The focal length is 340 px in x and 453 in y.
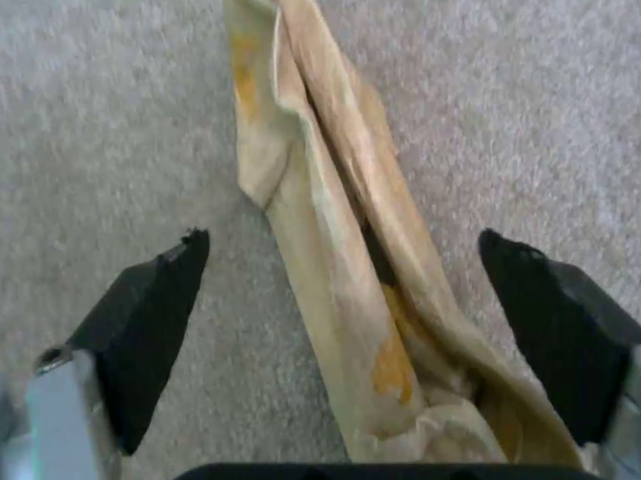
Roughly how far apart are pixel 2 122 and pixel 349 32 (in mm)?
178

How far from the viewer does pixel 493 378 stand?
12.5 centimetres

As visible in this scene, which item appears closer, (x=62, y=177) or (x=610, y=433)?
(x=610, y=433)

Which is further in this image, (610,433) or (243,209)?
(243,209)

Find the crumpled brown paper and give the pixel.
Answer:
[339,270]

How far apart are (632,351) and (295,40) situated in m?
0.13

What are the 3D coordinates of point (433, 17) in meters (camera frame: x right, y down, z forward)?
(0.064, -0.095, 0.193)

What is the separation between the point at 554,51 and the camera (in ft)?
0.63

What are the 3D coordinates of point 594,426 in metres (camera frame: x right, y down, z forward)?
(0.064, 0.032, 0.078)

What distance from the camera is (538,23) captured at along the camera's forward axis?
19.6 centimetres

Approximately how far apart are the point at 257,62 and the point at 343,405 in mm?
115

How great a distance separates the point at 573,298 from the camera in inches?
3.33

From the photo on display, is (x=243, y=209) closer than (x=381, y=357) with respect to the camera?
No

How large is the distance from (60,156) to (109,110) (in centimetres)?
2.8

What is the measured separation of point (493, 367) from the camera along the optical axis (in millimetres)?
123

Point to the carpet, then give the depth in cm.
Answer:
[88, 111], 16.8 cm

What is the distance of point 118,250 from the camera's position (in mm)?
155

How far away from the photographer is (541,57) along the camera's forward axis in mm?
192

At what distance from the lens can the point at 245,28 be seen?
0.15 metres
